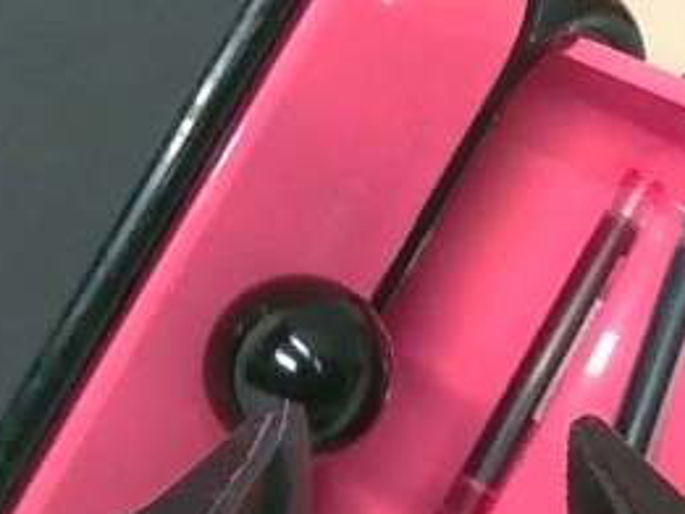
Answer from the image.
- What is the depth value of the spot at pixel (531, 457)?
- Looks like 9.5 inches.
- Are the camera and the spot at pixel (597, 77) separated by more than 20 inches? Yes or no?
- No
- distance camera the spot at pixel (507, 11)
- 8.1 inches.
- How far apart, point to point, are the spot at pixel (667, 64) and the spot at pixel (507, 11)?
- My estimate is 5.4 inches.
- How far away does the spot at pixel (570, 239) sit from the point where this was shot?
- Maybe 10.0 inches.
- Does the camera see the spot at pixel (667, 64) from a shorter distance than the spot at pixel (494, 242)? Yes or no?
- No
- At what distance from the camera does the spot at pixel (570, 232) appear?
- About 10.0 inches.
